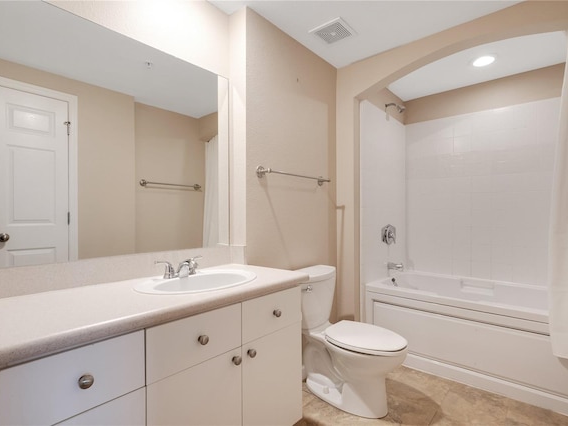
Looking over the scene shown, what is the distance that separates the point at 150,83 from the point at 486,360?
8.79 feet

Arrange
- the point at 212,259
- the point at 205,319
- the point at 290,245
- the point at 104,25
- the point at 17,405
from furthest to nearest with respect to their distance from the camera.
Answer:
the point at 290,245 > the point at 212,259 > the point at 104,25 > the point at 205,319 > the point at 17,405

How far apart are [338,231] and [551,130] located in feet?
6.62

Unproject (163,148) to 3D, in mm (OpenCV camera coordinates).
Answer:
(-648, -349, 1616)

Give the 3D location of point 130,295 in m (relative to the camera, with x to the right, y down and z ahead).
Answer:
(-0.57, 0.31, 1.11)

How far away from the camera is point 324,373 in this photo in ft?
6.38

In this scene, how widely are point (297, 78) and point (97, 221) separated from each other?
1.58 metres

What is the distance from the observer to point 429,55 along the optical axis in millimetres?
1999

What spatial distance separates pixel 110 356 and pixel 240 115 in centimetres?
140

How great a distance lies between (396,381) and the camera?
6.72 ft

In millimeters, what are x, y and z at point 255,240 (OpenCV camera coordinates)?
(-172, 170, 1823)

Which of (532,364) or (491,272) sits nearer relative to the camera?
(532,364)

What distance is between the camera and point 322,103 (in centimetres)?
235

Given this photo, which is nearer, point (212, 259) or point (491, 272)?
point (212, 259)

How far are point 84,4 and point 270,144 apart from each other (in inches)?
42.7

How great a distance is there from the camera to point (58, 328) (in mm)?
786

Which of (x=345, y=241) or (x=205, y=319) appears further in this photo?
(x=345, y=241)

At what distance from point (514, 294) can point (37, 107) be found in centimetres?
348

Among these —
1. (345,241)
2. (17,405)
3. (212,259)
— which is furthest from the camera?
(345,241)

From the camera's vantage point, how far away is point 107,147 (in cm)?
138

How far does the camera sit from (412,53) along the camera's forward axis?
81.3 inches

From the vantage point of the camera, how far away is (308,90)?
221 centimetres

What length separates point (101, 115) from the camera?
1.37 metres
